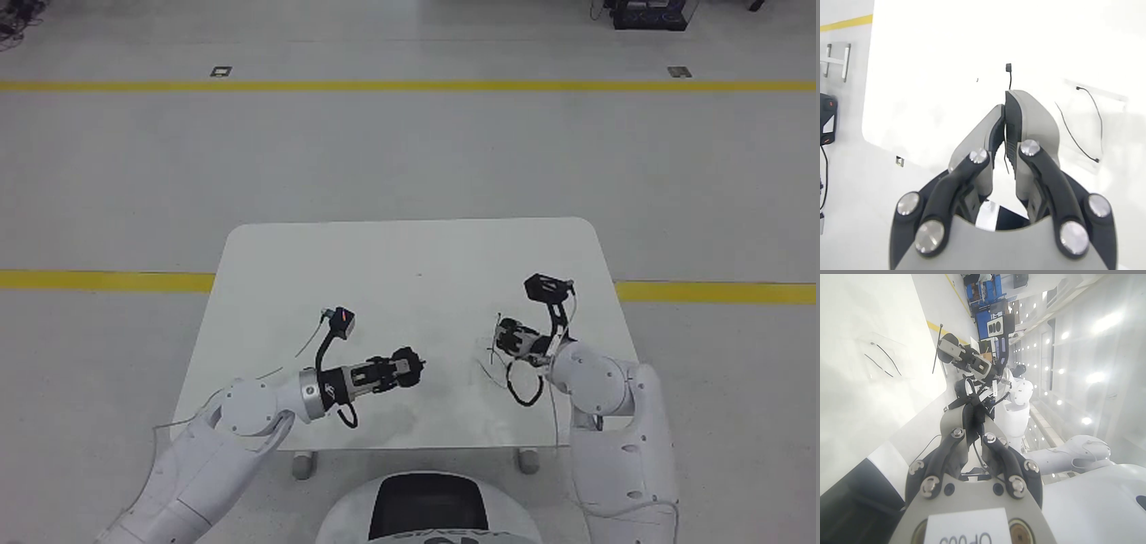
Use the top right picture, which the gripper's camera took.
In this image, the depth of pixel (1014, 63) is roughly 30.4 centimetres.
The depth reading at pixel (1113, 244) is 6.4 centimetres.
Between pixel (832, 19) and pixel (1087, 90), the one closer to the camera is pixel (1087, 90).
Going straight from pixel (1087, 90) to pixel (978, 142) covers 21.0 centimetres.
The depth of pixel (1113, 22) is 20.6 centimetres.
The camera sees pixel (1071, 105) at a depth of 25.6 centimetres.
